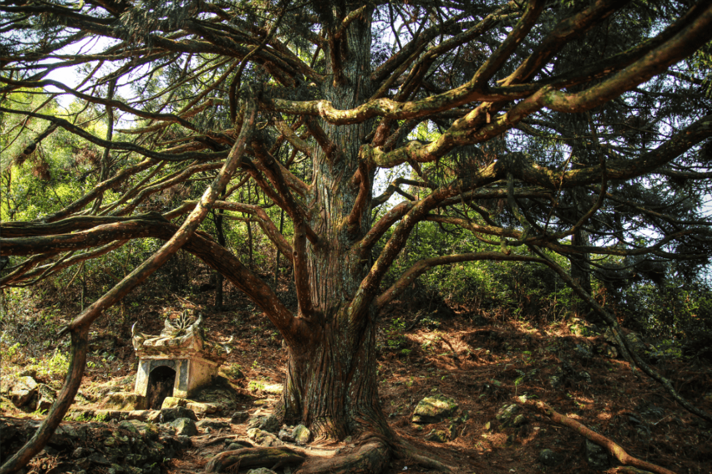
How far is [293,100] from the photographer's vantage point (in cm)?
492

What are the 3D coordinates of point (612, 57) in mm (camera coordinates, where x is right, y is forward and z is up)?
(1393, 2320, 977)

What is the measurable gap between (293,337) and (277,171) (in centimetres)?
199

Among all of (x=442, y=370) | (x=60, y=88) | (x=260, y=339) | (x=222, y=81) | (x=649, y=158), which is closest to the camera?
(x=649, y=158)

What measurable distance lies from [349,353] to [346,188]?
7.34ft

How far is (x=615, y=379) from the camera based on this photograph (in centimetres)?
753

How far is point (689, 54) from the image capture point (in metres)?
1.95

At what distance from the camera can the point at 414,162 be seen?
453cm

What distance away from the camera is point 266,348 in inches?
443

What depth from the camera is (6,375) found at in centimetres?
712

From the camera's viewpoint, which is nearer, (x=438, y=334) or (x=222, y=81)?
(x=222, y=81)

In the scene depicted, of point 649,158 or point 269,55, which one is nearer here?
point 649,158

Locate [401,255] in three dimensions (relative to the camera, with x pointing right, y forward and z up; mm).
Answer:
(1391, 12953, -571)

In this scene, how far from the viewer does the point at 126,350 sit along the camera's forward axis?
34.5 ft

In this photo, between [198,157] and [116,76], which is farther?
[116,76]

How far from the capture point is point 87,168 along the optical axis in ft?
36.4

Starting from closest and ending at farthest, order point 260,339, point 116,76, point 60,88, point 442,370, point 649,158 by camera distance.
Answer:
1. point 649,158
2. point 60,88
3. point 116,76
4. point 442,370
5. point 260,339

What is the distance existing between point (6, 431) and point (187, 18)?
3.84 m

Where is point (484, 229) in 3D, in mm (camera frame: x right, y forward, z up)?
(1370, 4559, 81)

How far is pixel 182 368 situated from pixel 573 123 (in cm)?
736

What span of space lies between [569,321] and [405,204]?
7006 millimetres

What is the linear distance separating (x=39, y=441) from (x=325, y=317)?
3357 millimetres

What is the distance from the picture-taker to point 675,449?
540 centimetres
